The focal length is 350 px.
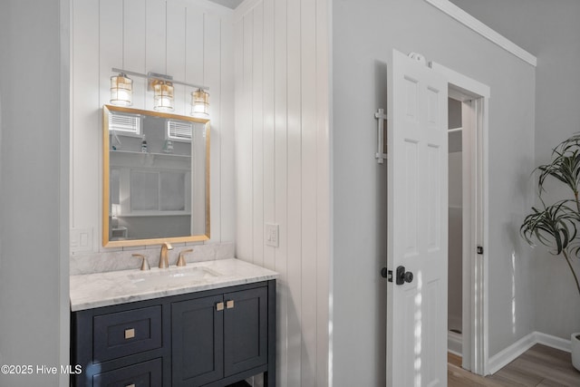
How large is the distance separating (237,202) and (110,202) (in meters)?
0.78

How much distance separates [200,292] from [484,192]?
2113 millimetres

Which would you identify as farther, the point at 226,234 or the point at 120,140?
the point at 226,234

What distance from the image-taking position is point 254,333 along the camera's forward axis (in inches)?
73.0

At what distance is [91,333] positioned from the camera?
141 centimetres

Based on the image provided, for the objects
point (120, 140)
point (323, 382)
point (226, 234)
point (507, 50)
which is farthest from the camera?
point (507, 50)

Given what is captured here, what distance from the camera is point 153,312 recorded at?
1.56 m

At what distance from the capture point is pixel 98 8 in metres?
1.98

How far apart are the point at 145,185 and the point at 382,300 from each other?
154cm

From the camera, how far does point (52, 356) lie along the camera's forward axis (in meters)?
0.94

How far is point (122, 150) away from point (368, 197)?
143 centimetres

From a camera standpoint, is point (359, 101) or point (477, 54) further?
point (477, 54)

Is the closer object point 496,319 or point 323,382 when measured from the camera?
point 323,382

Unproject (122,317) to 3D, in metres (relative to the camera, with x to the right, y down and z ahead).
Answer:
(-0.71, 0.53, 1.48)

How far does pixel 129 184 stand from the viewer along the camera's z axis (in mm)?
2064

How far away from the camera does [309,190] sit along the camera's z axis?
1763 mm

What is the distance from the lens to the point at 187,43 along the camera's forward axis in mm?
2277

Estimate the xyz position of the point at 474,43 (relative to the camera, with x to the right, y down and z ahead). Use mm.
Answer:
(1340, -1087, 2537)

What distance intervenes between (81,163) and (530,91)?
365cm

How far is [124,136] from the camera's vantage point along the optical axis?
2.05m

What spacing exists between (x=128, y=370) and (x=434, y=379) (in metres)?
1.66

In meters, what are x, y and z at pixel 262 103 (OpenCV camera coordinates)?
(-0.17, -0.55, 2.13)

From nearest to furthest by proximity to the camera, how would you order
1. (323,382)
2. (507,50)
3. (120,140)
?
(323,382)
(120,140)
(507,50)
